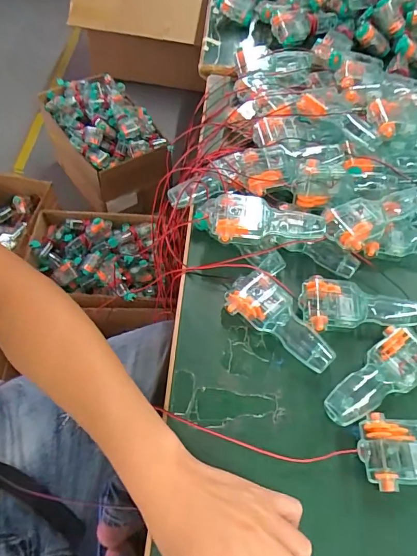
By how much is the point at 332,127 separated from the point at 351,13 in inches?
14.49

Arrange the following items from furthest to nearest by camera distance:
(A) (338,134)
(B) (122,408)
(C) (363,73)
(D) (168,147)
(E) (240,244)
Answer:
(D) (168,147), (C) (363,73), (A) (338,134), (E) (240,244), (B) (122,408)

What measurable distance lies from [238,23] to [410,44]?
307 mm

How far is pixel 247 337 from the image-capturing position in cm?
41.6

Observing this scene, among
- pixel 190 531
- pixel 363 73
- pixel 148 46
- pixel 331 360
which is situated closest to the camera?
pixel 190 531

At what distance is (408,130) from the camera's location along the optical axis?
1.587 feet

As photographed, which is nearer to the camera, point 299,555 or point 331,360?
point 299,555

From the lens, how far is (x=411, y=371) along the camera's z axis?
0.376 metres

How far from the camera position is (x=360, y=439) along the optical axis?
352 millimetres

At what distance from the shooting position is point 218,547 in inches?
10.56

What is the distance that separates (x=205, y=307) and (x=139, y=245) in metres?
0.641

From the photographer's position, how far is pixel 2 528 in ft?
1.326

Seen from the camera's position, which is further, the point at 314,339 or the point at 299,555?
the point at 314,339

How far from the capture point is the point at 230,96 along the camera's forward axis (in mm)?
597

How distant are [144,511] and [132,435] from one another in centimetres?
5.4

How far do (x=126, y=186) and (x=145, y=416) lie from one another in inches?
42.33

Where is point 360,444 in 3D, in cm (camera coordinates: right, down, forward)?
(13.4, 14.7, 35.0)

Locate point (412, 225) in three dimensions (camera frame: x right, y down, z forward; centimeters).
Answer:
(24.7, -6.4, 48.0)

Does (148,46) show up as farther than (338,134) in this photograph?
Yes

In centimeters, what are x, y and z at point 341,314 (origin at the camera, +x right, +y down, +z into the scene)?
(13.7, 3.8, 40.8)

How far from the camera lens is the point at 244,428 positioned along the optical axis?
367 mm

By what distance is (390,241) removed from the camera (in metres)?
0.456

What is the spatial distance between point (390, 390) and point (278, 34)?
62.8 centimetres
